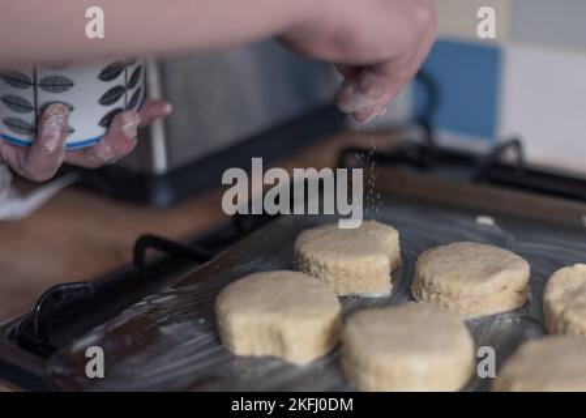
Give me the longest visible dimension of the round scone @ <407, 349>. Use cm. Number only.
Answer:
7.4
is the blue tile @ <463, 88> over 4 centimeters wide
Answer yes or no.
Answer:
yes
what's the real distance the round scone @ <407, 349> to the blue tile @ <463, 88>
Use cm. Number only.
Answer:
50.8
Which has the lower depth value, the blue tile @ <463, 88> or the round scone @ <407, 349>?
Answer:
round scone
